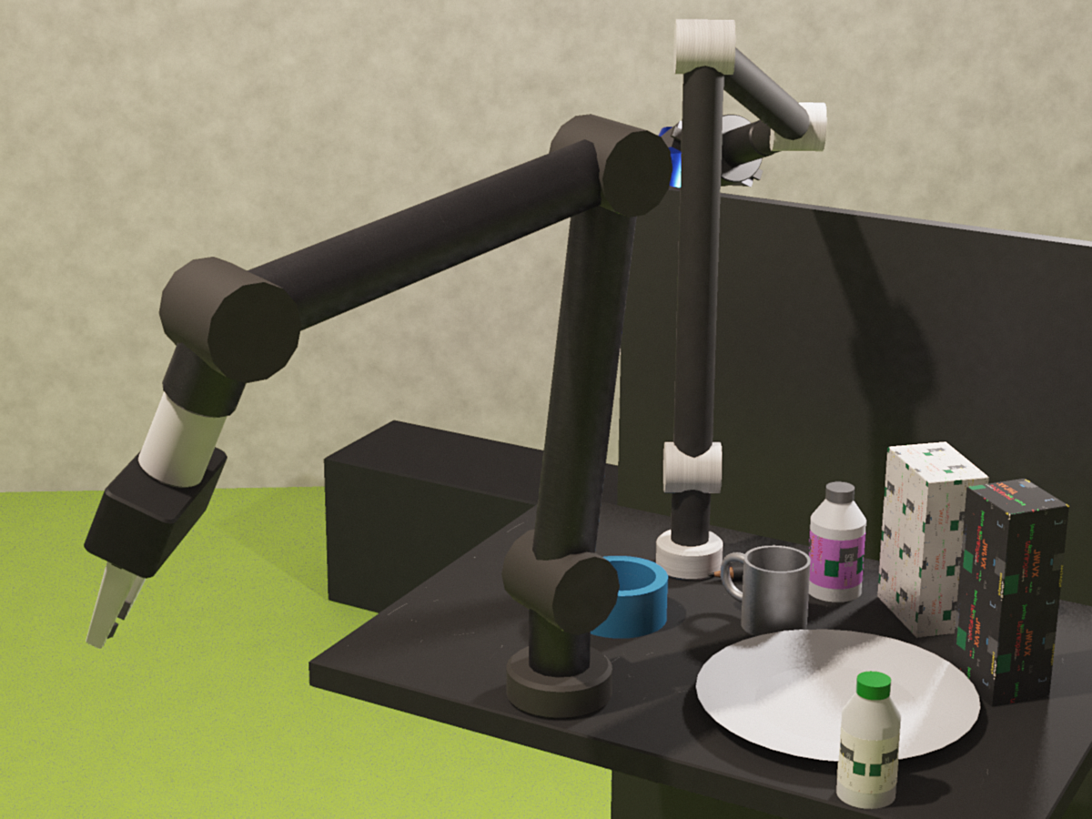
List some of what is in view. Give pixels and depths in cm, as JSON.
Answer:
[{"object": "bottle", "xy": [869, 743], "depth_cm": 174.5}, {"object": "plate", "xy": [818, 679], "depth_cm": 198.6}]

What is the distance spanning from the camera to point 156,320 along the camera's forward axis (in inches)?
181.41

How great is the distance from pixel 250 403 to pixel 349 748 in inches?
50.88

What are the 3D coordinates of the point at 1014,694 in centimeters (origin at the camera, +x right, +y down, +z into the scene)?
(45.0, 27.4, 194.9)

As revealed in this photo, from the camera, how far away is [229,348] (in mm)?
1493

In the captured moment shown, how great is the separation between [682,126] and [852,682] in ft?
1.951

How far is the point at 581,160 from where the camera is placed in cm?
175.2

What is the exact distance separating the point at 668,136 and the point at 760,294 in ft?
0.791

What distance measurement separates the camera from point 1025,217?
4664mm

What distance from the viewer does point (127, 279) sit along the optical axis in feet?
14.996

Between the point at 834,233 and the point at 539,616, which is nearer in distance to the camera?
the point at 539,616

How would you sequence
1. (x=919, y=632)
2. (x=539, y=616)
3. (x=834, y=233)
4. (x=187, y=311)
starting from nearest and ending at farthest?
(x=187, y=311)
(x=539, y=616)
(x=919, y=632)
(x=834, y=233)

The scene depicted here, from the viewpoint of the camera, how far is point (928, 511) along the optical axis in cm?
203.6

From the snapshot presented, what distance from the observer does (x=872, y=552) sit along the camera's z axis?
2.486 m

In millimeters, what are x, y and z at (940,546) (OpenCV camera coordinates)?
(400, 139, 2053)

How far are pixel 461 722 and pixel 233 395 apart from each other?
540 millimetres

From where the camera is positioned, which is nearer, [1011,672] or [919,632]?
[1011,672]

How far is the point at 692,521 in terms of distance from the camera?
7.218 feet
